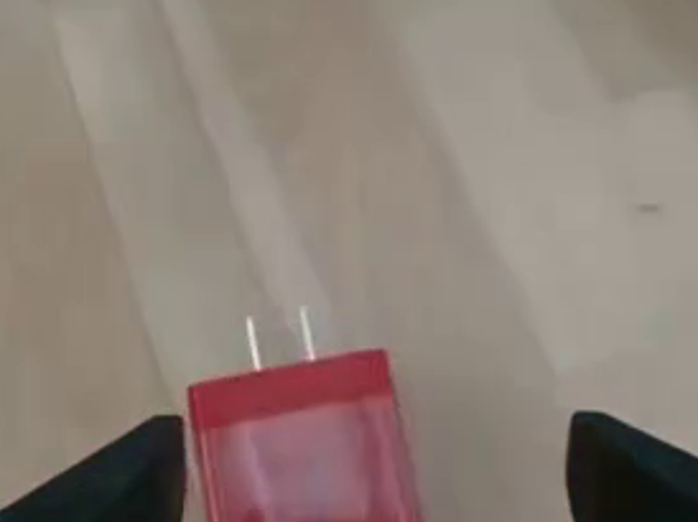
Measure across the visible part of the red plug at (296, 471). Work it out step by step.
Actual size ≈ 4.4 cm
Opposite edges: (205, 490), (407, 449)
Size in the image = √((407 − 205)² + (490 − 449)²) = 206 px
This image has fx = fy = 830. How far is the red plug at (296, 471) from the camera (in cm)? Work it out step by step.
Distance = focal length × actual size ÷ size in the image = 830 × 4.4 ÷ 206 = 17.7 cm
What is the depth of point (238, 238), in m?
0.225
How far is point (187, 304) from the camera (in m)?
0.219
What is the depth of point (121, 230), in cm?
22.7
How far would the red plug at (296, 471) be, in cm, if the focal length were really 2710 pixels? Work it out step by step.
Distance = focal length × actual size ÷ size in the image = 2710 × 4.4 ÷ 206 = 57.9 cm
